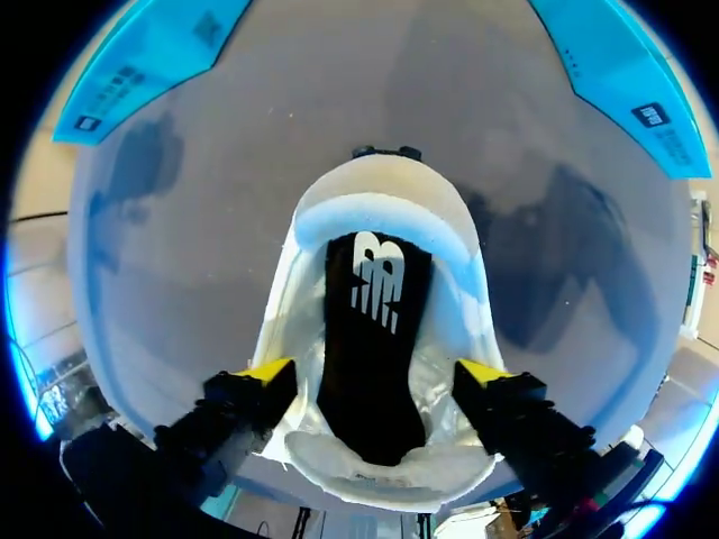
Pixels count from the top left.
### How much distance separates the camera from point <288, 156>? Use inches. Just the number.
6.2

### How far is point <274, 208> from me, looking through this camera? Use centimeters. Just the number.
16.4

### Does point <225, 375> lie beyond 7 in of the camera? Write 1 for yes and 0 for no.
0

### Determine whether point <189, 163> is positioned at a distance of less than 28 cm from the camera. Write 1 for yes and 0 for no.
1

